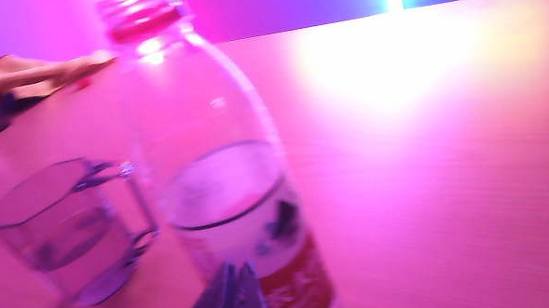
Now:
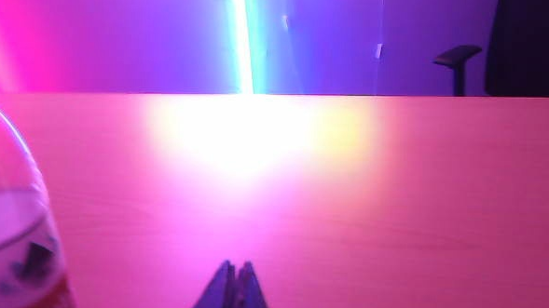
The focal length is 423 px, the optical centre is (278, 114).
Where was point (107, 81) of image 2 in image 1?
[254, 23]
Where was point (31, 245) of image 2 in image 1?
[280, 203]
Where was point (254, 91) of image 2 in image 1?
[404, 6]
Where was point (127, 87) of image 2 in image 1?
[272, 26]
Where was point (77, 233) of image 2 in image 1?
hidden
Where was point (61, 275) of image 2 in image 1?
[308, 231]
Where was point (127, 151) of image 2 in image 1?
[303, 88]
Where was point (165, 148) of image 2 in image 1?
[342, 80]
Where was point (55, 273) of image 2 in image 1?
[302, 228]
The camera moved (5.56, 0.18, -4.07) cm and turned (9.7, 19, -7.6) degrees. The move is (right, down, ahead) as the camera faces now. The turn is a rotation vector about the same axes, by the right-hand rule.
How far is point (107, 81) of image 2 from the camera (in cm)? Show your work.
In image 1: (254, 23)
Lens distortion: small
With the camera's turn undone = (254, 23) rotated by (-9.7, -19, 7.6) degrees = (116, 80)
Disparity in x = 116 − 107 = 9 px, too small to triangulate
Depth by eye ≈ 222.8 cm
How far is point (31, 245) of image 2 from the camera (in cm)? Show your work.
In image 1: (280, 203)
Lens distortion: small
With the camera's turn undone = (280, 203) rotated by (-9.7, -19, 7.6) degrees = (112, 279)
Disparity in x = 112 − 31 = 81 px
Pixels from centre = 112 − 278 = -166 px
Depth = (focal length × move right − pixels from centre × move ahead) ÷ disparity = (423 × 5.56 − (-166) × (-4.07)) ÷ 81 = (2351.88 − 675.62) ÷ 81 = 1676.26 ÷ 81 = 20.7 cm
